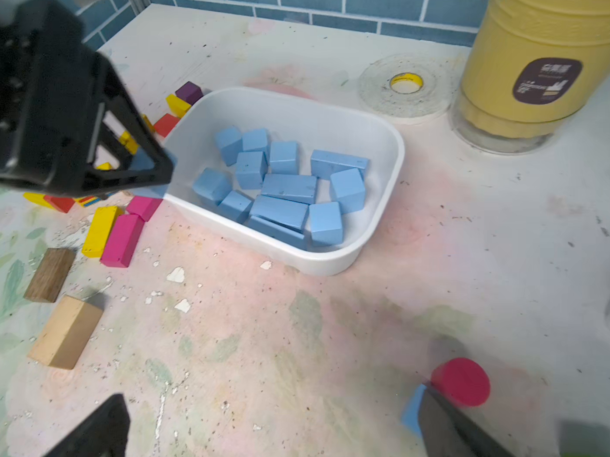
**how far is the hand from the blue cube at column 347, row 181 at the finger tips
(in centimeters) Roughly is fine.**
About 25 cm

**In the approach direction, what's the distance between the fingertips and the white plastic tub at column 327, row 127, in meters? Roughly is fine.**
About 0.29 m

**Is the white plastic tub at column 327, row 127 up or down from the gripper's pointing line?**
Up

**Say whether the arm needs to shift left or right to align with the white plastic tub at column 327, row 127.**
Right

